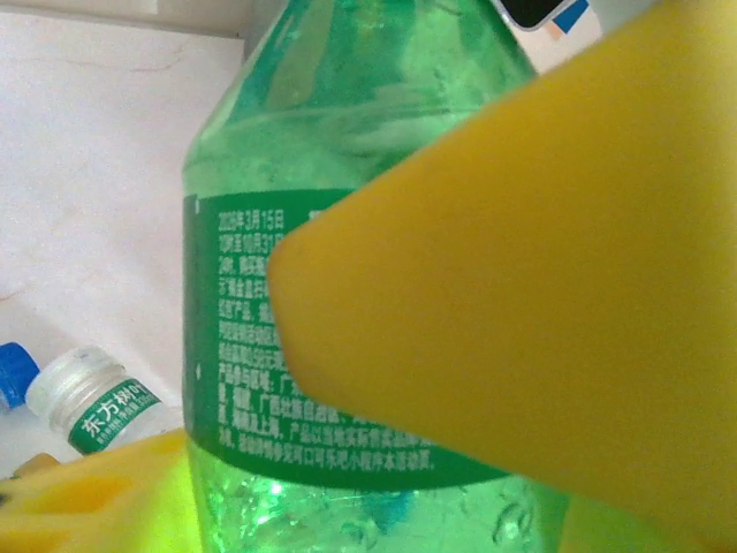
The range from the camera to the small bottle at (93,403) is 20.6 centimetres.
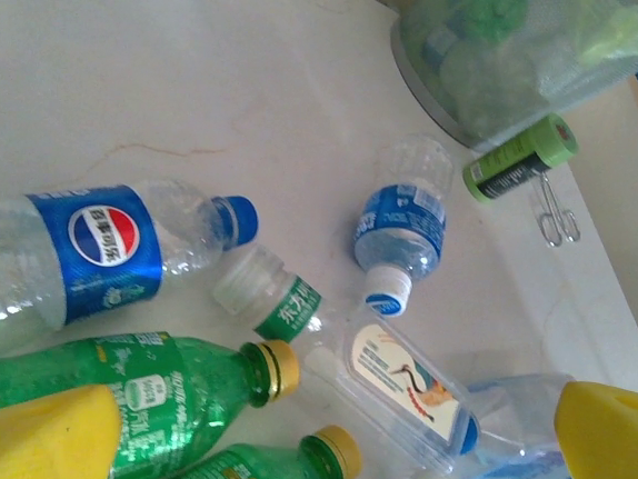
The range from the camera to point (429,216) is 30.7 centimetres.
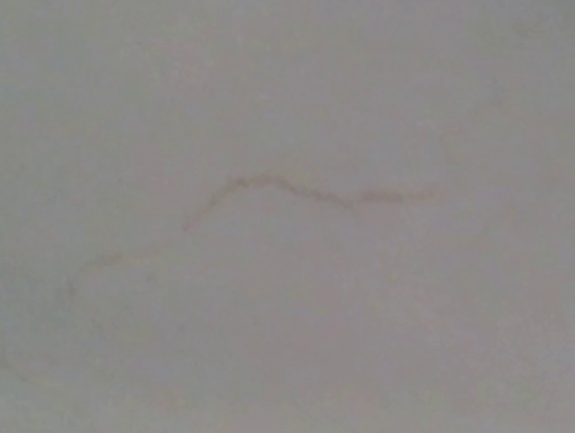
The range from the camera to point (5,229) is 21.7 centimetres.
